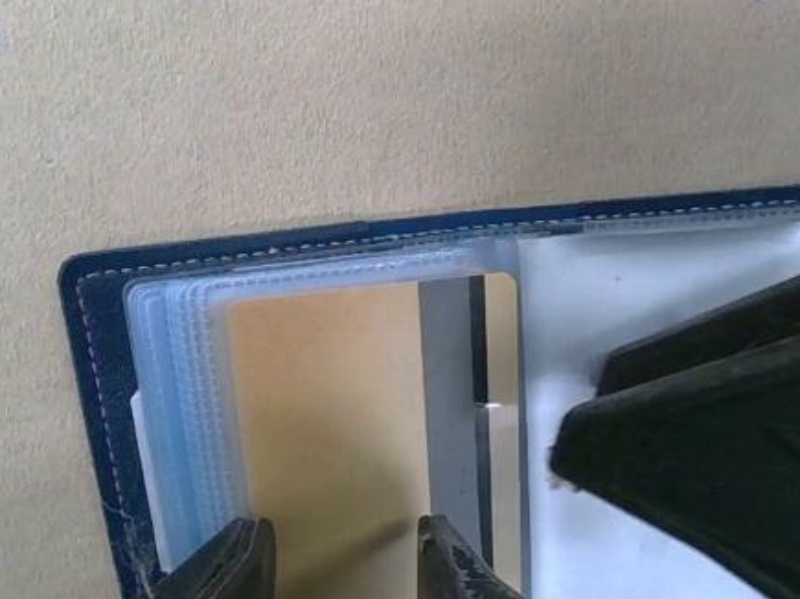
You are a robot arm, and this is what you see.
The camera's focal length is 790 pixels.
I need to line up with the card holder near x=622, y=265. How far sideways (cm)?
5.6 cm to the right
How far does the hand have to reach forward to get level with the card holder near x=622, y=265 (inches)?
About 1.9 in
